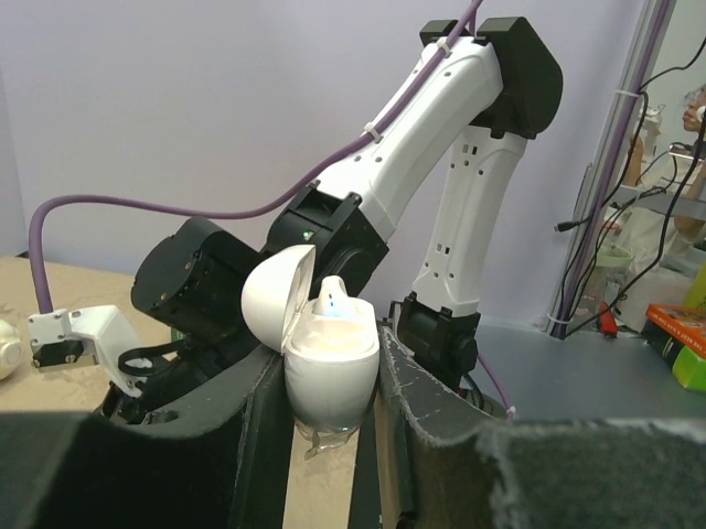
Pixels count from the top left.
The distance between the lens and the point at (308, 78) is 27 in.
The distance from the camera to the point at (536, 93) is 15 in.
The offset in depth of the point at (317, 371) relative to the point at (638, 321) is -28 in.
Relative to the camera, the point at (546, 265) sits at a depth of 30 in.
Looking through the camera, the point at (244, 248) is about 11 in away.
